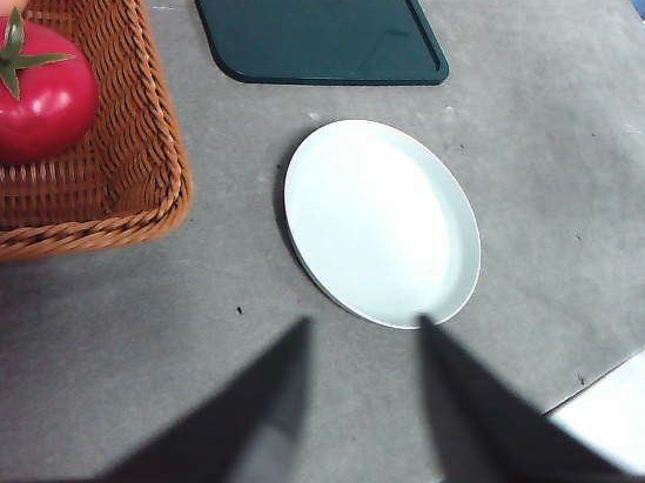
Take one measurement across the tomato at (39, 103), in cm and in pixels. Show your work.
Real size ≈ 7.5 cm
Opposite edges: (39, 25), (39, 161)
Size in pixels = 161 − 25 = 136 px
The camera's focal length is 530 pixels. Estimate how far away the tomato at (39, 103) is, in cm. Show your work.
Depth = focal length × real size ÷ size in pixels = 530 × 7.5 ÷ 136 = 29.2 cm
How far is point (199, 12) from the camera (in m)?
0.455
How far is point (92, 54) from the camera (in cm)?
36.3
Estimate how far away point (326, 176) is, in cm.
43.5
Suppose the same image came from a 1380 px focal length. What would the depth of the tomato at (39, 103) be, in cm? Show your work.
Depth = focal length × real size ÷ size in pixels = 1380 × 7.5 ÷ 136 = 76.1 cm
